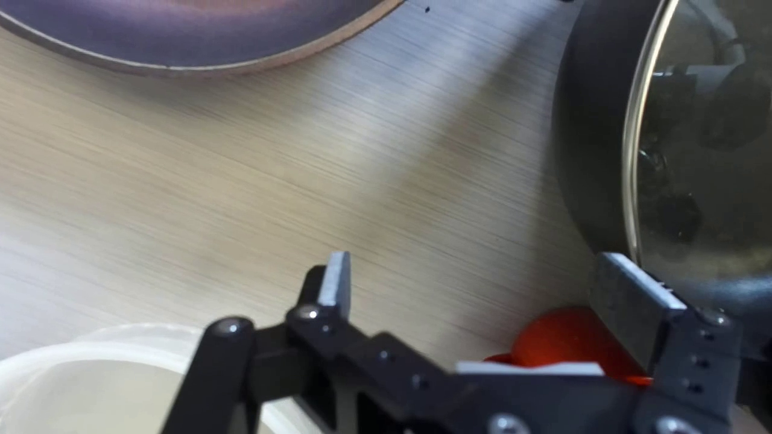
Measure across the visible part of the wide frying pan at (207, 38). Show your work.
True size ≈ 14.1 cm
Edge pixels: (25, 37), (348, 37)
Apparent size = 348 − 25 = 323 px
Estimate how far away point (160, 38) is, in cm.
21.7
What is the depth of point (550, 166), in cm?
25.6
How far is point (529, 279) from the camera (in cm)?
27.6
